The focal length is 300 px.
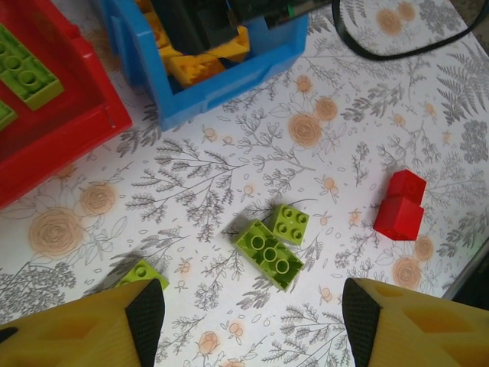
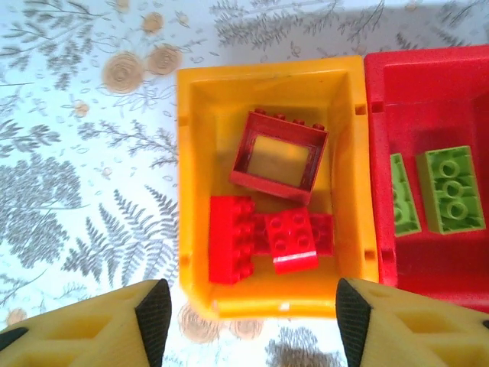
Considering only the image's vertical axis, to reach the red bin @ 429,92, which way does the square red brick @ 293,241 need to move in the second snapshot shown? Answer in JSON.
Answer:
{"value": "up"}
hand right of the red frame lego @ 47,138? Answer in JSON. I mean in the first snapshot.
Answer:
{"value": true}
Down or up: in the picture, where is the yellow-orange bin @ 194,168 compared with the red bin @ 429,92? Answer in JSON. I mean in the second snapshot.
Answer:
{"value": "down"}
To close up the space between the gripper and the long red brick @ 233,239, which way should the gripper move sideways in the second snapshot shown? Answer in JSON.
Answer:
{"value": "left"}
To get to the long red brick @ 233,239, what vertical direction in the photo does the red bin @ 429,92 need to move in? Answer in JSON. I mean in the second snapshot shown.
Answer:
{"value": "down"}
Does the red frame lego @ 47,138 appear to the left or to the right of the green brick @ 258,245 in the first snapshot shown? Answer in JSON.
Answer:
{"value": "left"}
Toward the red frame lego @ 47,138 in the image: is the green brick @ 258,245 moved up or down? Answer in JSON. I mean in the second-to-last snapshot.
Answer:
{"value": "up"}
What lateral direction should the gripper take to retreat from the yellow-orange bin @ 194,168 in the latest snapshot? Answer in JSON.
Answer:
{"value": "right"}
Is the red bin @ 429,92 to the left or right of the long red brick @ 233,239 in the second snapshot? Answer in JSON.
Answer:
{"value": "right"}
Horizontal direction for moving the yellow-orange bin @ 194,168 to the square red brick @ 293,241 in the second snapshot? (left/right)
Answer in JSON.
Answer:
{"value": "right"}
